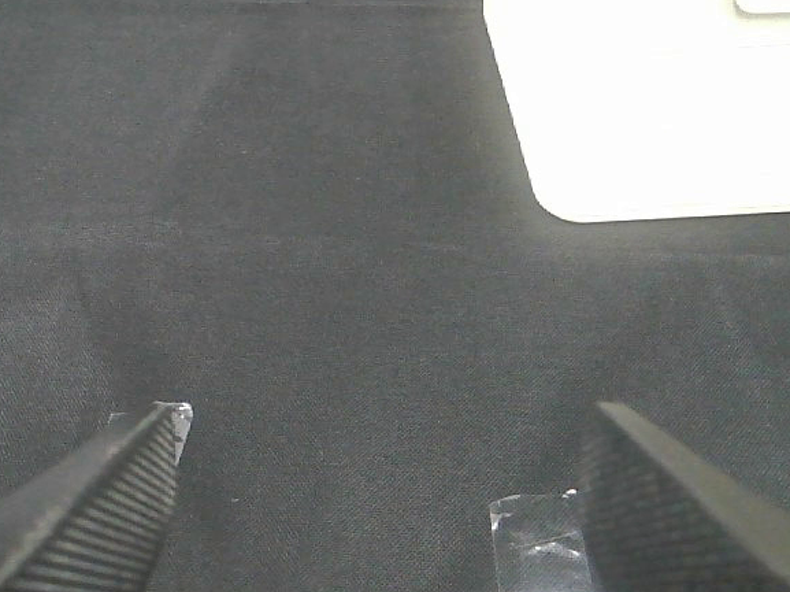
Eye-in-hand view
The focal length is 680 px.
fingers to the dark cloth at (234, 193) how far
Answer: 40.8cm
